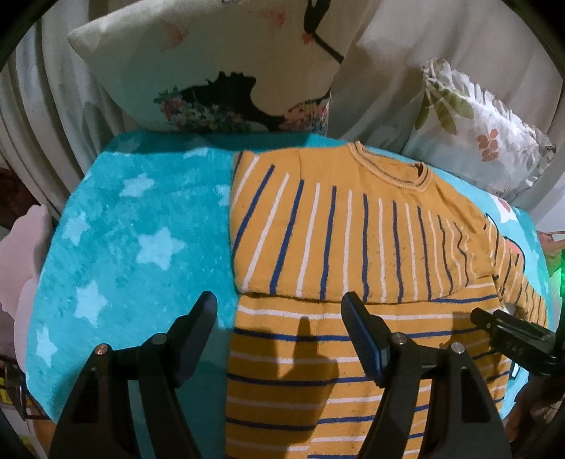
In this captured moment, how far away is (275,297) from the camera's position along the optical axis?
0.179 meters

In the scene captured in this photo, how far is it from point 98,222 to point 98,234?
0.067 feet

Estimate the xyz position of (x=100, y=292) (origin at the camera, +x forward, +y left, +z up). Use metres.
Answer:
(0.169, 0.192, -0.061)

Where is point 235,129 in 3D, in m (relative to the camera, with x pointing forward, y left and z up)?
(0.287, 0.065, 0.157)

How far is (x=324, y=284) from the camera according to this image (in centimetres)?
18.0

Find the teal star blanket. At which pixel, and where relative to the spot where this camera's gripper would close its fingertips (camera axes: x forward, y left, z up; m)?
(141,247), offset (0.071, 0.150, 0.023)

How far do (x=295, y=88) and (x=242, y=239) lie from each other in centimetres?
19.1

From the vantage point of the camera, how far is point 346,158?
0.284m

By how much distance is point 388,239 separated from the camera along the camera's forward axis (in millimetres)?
219

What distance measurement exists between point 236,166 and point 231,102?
3.34 inches

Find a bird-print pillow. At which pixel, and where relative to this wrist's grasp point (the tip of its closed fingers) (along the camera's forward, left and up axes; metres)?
(218, 70), offset (0.046, 0.065, 0.214)

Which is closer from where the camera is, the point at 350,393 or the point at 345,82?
the point at 350,393

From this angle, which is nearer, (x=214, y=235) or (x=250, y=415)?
(x=250, y=415)

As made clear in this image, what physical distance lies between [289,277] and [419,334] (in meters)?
0.151

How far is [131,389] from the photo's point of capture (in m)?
0.128

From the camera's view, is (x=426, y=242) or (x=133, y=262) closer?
(x=133, y=262)

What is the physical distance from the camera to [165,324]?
0.548 feet

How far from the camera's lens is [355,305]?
0.096 metres

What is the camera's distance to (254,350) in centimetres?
15.8
